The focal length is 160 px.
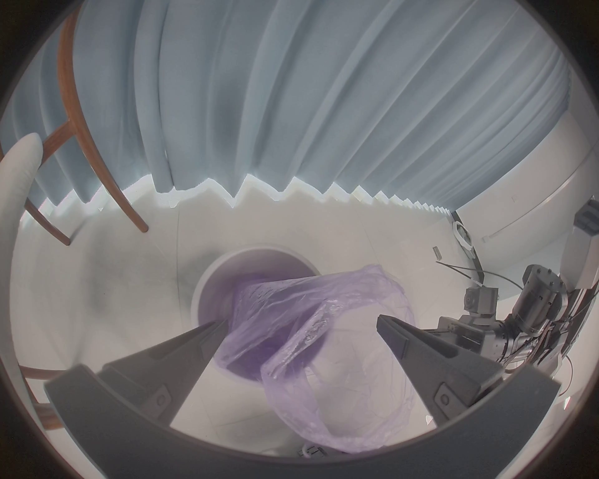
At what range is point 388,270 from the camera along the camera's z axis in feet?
2.336

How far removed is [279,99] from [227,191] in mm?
348

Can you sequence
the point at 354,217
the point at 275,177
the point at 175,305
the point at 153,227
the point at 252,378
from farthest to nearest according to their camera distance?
the point at 354,217 > the point at 275,177 > the point at 153,227 > the point at 175,305 > the point at 252,378

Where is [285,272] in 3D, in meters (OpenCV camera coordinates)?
(-0.027, 0.063, 0.305)

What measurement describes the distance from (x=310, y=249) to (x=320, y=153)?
0.365 m

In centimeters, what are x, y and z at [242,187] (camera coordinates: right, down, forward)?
(-22.5, -20.5, 59.9)

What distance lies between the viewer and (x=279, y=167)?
545mm

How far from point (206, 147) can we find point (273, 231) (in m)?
0.355

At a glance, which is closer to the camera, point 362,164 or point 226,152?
point 226,152

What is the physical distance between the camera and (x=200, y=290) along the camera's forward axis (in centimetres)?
20.3

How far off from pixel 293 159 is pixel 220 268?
424 millimetres

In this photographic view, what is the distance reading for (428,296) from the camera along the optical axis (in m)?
0.755

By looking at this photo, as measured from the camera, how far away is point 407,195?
100.3 centimetres

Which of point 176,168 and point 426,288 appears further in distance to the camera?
point 426,288

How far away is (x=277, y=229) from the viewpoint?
1.902 ft

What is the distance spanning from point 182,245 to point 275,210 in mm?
346

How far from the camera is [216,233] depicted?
1.585ft

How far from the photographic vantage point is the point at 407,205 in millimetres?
1120

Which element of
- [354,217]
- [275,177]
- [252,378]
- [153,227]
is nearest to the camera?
[252,378]

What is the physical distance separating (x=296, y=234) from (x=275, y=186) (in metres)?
0.211

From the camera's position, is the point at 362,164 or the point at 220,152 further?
the point at 362,164

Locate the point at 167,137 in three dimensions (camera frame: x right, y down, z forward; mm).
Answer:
(-335, -261, 292)

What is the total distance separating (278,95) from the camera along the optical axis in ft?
1.142
